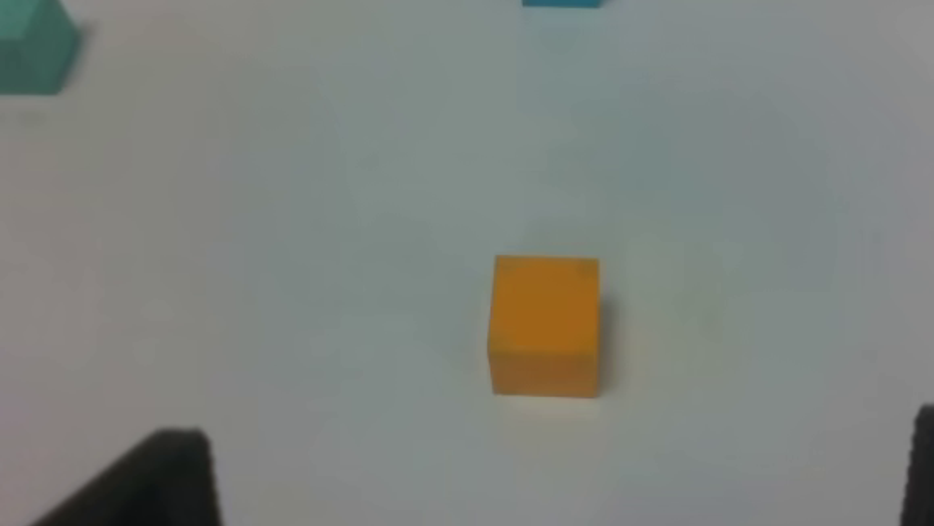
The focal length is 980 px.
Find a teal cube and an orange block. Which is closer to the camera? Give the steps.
Teal cube: at (37, 31), depth ≈ 46.9 cm
Orange block: at (542, 336), depth ≈ 35.5 cm
Compare the depths: 35.5 < 46.9
Closer: orange block
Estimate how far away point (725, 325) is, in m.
0.398
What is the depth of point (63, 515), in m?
0.095
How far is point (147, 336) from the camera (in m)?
0.402
